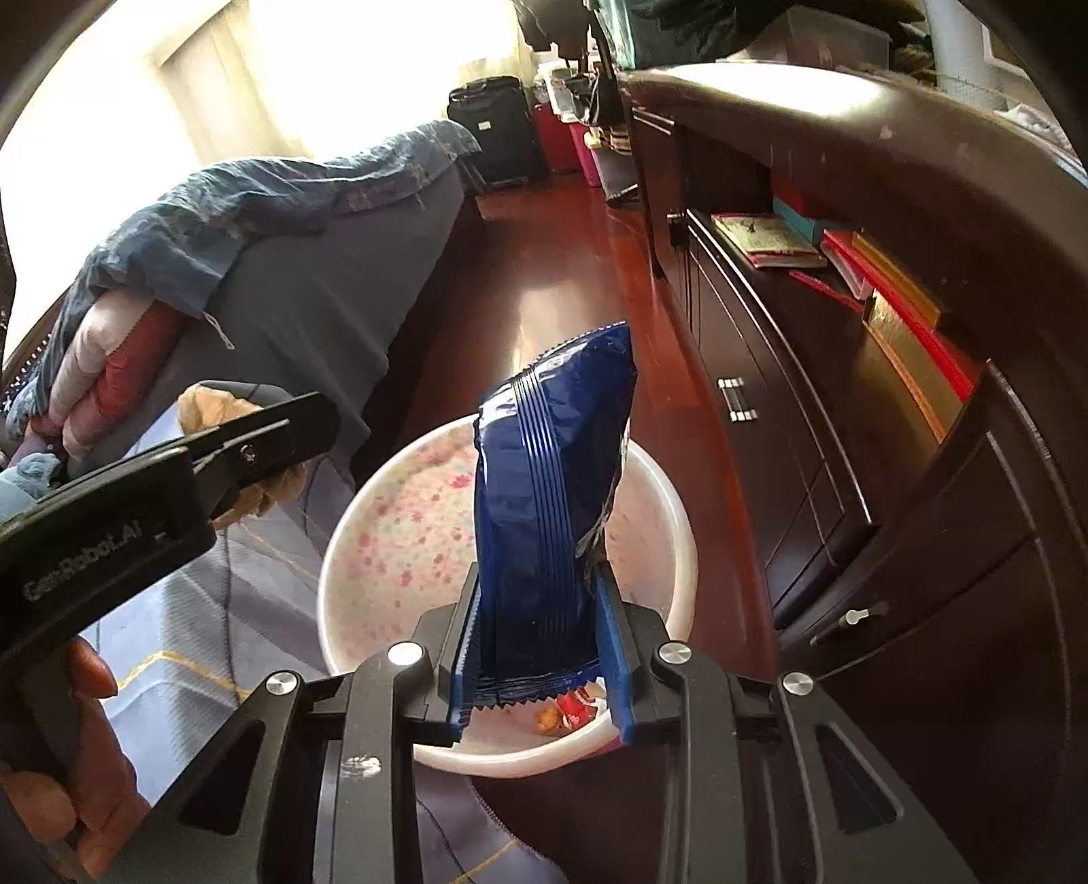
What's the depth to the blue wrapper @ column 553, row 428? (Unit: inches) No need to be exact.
5 in
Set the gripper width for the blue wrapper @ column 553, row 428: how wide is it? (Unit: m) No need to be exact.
0.04 m
